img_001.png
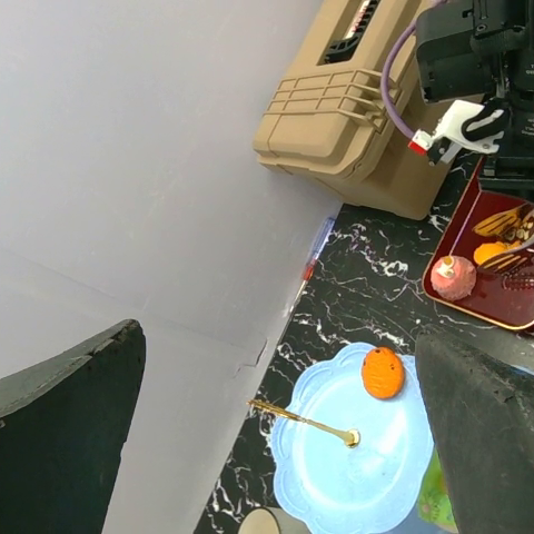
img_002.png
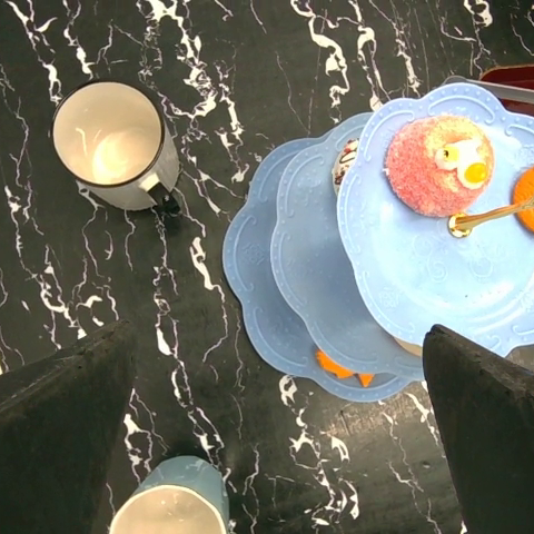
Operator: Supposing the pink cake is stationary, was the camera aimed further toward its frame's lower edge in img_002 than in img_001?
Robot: yes
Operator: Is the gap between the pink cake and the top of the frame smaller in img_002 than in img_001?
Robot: yes
